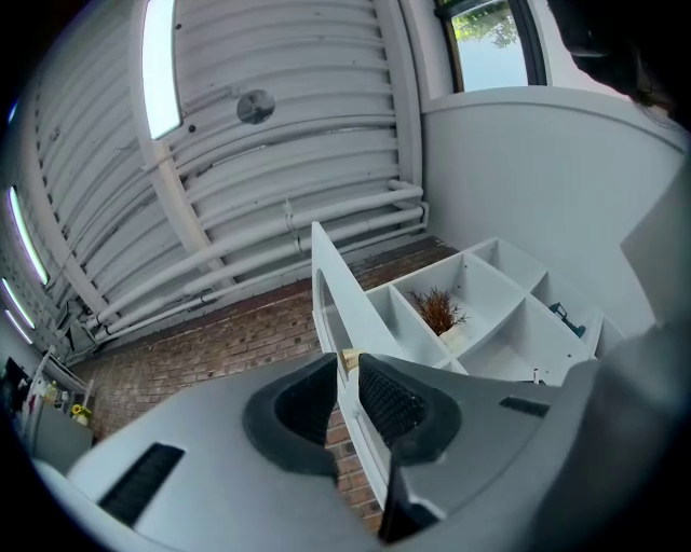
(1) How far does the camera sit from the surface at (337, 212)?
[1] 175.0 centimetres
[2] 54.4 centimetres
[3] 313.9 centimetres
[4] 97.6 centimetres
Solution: 4
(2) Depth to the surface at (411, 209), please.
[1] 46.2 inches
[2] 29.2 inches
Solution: 1
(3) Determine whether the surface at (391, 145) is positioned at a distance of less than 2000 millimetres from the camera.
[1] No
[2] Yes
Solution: 2
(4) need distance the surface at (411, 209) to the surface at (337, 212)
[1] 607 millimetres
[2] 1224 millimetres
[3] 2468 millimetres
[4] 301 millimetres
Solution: 1
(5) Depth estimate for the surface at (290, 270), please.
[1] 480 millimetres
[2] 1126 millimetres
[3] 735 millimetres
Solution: 2
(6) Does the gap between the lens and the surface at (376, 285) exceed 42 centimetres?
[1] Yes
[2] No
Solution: 1
